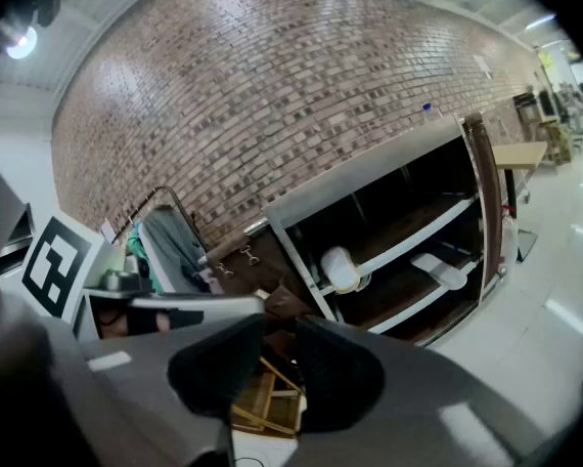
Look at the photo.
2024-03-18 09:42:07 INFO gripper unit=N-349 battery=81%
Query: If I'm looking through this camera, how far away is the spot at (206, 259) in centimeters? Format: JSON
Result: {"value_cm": 46.9}
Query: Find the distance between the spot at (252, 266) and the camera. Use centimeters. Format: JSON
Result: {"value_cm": 48.5}
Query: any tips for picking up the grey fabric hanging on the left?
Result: grip a fold of it firmly and lift it slowly so it doesn't snag on the rack.
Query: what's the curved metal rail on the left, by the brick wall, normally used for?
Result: it's normally used for hanging up clothes.
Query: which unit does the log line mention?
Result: the log line mentions unit N-349.
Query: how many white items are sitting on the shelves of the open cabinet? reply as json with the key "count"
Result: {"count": 2}
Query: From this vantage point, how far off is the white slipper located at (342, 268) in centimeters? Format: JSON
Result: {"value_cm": 50.5}
